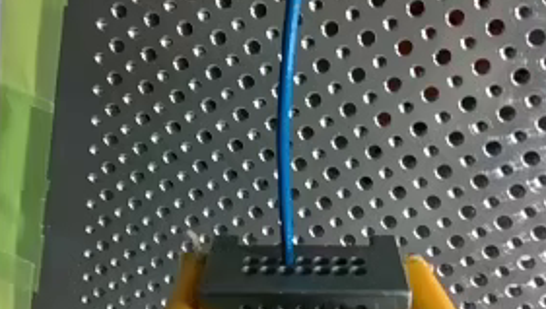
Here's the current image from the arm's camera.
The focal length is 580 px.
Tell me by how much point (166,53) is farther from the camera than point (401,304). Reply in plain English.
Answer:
The distance from the camera to point (166,53) exceeds that to point (401,304) by 233 mm.
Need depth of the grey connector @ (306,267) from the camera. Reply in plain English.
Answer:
Seen from the camera, the grey connector @ (306,267) lies at a depth of 118 mm.
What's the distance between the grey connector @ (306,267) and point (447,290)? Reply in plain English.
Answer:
The grey connector @ (306,267) and point (447,290) sit about 256 mm from each other.
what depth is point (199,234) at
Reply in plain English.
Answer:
The camera's distance to point (199,234) comes out to 382 mm.
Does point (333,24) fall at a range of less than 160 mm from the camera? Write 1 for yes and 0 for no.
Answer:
0
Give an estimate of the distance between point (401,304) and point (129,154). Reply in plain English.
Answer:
The segment joining point (401,304) and point (129,154) has a length of 290 mm.
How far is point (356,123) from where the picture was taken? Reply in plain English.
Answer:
The camera sees point (356,123) at a depth of 326 mm.
